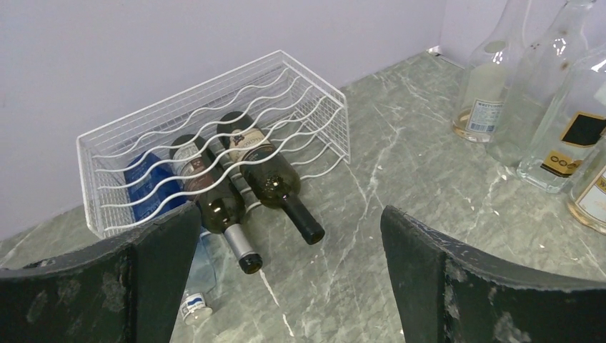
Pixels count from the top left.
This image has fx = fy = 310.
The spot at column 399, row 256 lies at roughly 121mm from the camera.
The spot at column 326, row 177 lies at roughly 544mm from the camera.
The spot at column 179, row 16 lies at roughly 486mm from the camera.
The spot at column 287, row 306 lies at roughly 403mm from the camera.
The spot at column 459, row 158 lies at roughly 529mm from the camera.
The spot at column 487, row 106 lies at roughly 493mm from the camera.
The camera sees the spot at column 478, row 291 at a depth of 69mm.
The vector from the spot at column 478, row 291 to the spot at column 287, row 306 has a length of 370mm.
